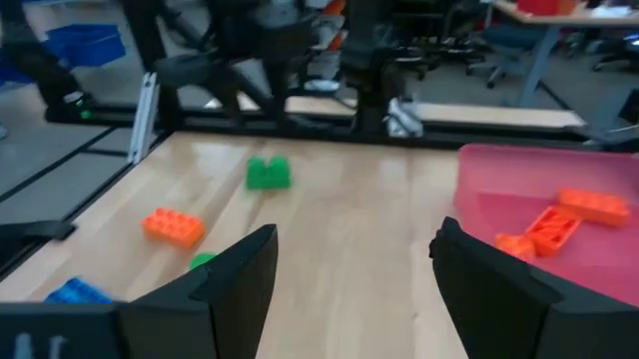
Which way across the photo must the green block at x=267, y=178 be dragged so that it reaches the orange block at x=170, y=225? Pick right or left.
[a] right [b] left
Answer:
[b] left
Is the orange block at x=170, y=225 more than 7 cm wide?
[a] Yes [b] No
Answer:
[b] No
